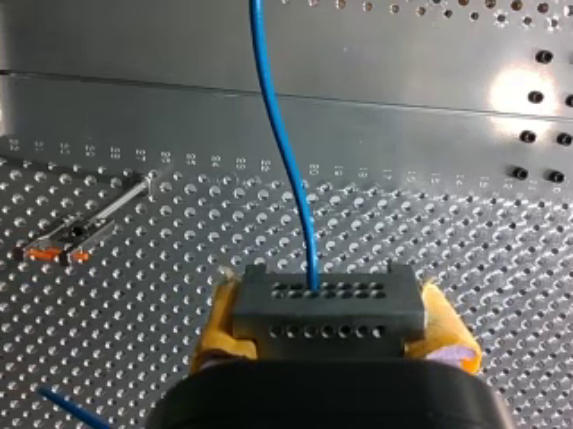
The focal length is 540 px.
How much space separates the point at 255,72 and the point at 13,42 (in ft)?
0.596

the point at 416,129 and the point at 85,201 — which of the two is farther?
the point at 85,201

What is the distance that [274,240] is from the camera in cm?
45.8

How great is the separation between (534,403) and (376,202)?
0.251 meters

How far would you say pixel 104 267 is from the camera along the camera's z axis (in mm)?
472

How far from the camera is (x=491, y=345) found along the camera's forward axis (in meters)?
0.477

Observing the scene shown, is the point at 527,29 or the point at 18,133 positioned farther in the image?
the point at 18,133

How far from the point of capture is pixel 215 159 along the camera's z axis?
44.1 cm

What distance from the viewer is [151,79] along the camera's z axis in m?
0.425

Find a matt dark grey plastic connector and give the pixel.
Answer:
[328, 310]

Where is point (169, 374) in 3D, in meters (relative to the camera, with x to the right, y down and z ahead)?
(-0.108, 0.148, 0.502)

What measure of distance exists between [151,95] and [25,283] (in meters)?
0.200

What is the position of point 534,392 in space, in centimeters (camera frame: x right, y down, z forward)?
(23.2, 16.7, 48.9)

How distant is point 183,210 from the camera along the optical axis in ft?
1.490

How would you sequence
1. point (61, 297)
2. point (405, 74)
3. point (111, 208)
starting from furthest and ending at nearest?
point (61, 297) > point (405, 74) > point (111, 208)

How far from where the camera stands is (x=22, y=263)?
476mm

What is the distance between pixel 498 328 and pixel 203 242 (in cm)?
27.2

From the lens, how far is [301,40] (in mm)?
411
